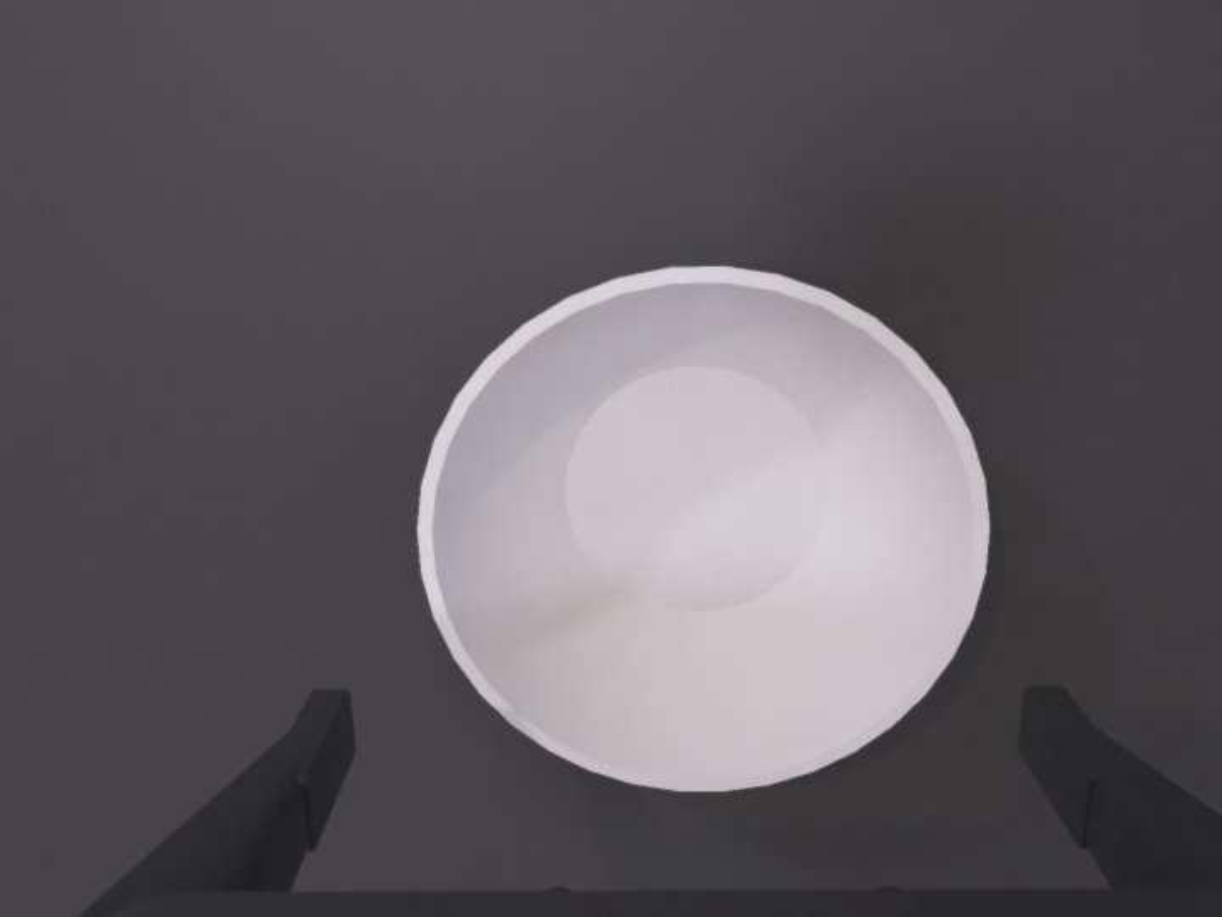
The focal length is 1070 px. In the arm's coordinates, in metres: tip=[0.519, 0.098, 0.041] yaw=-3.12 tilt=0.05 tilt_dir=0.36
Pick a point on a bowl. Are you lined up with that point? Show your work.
Bowl: pixel (703, 528)
Where the gripper would land: (682, 526)
Offset right in the image: about 0.005 m
Offset up in the image: about -0.001 m
Image right, in the arm's axes = (cos(yaw), sin(yaw)) = (cos(-3.12), sin(-3.12)) = (-1.000, -0.022)
Image up, in the arm's axes = (-sin(yaw), cos(yaw)) = (0.022, -1.000)
Move = offset right * image right + offset up * image up = 0.005 * (-1.000, -0.022) + (-0.001) * (0.022, -1.000) = (-0.005, 0.001) m
Goal = tip + move = (0.519, 0.098) + (-0.005, 0.001) = (0.514, 0.099) m
Distance to move = sqrt((-0.005)^2 + 0.001^2) = 0.005 m
Lined up (within 0.02 m)? 0.005 < 0.02, so yes
